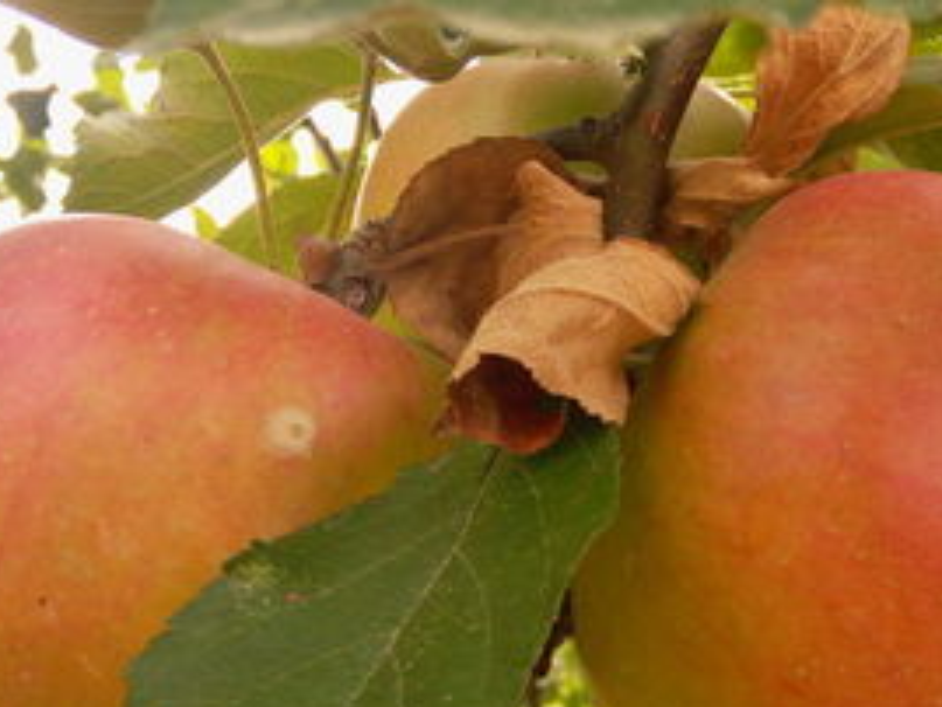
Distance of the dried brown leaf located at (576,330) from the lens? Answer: Depth: 29.5 cm.
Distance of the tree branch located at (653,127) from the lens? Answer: Depth: 32.2 cm.
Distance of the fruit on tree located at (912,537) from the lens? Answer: Depth: 28.7 cm.
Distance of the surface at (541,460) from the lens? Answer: Depth: 29.8 cm.
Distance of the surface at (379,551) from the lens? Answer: Depth: 29.8 cm.
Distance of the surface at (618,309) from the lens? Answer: Depth: 29.7 cm.
